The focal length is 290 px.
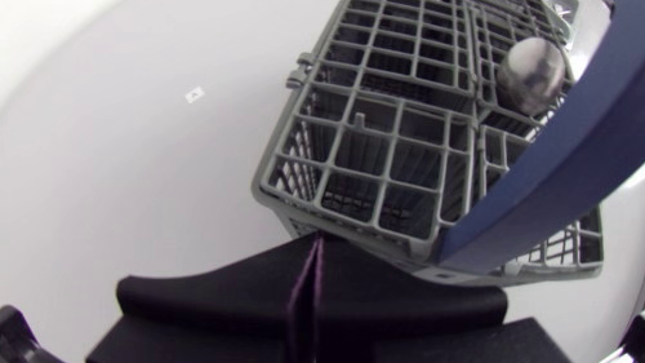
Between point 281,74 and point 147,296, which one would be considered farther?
point 281,74

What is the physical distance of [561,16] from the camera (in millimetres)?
330

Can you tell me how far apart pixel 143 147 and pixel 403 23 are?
9.77 inches

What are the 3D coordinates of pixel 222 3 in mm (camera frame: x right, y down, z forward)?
(-141, -244, 335)

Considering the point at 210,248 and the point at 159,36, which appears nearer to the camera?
the point at 210,248

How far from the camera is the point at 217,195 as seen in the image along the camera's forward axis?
224 mm

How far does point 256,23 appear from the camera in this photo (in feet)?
1.01

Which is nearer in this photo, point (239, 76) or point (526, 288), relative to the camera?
point (526, 288)

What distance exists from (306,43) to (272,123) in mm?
109

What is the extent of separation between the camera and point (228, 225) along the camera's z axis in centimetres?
21.4

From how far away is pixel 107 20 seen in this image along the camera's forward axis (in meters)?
0.36

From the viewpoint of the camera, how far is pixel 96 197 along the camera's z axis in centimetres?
22.5

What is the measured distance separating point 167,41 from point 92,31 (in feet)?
0.75

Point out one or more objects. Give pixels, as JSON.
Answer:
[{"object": "spoon", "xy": [532, 75]}]

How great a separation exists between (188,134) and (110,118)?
12.1 cm

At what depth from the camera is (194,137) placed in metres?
0.25

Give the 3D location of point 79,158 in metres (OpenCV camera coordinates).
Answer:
(-0.272, -0.020, 0.243)

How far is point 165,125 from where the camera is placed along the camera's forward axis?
25.3 cm
